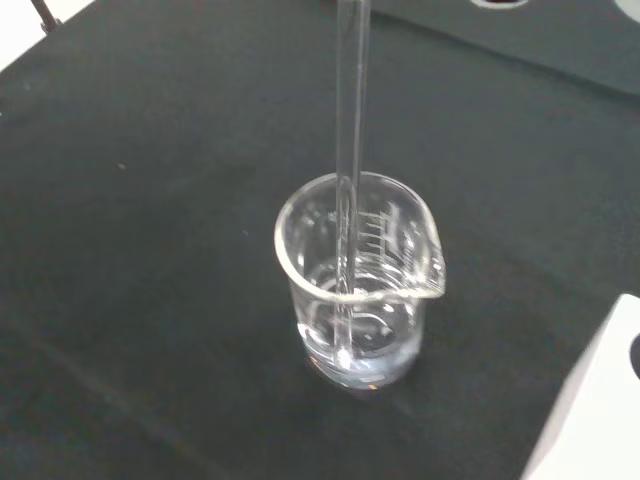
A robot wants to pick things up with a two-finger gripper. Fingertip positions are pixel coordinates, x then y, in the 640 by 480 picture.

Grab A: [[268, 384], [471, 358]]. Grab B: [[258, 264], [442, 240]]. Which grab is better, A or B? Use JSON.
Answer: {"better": "B", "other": "slips"}

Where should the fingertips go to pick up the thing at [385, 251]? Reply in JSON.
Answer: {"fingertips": [[258, 269], [455, 266]]}

